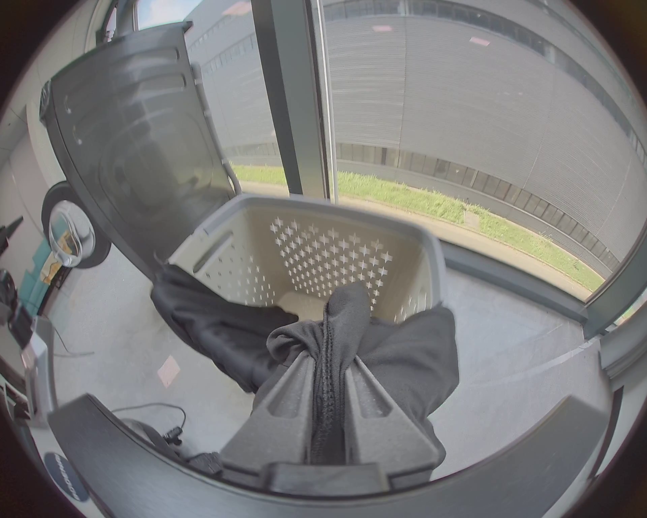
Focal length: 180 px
[request] Checking: how far is the spot at (376, 237) from my camera right now?
A) 25.1 cm B) 11.2 cm C) 16.8 cm
[reply] A)
[request] Checking: how far is the spot at (172, 241) from my camera right now?
A) 70.6 cm B) 38.0 cm
[reply] B)
[request] Checking: how far is the spot at (188, 178) from my camera right now?
A) 36.6 cm B) 72.5 cm
[reply] A)
[request] Checking: how far is the spot at (230, 274) from my camera right now?
A) 66.4 cm B) 35.9 cm C) 19.4 cm
[reply] B)
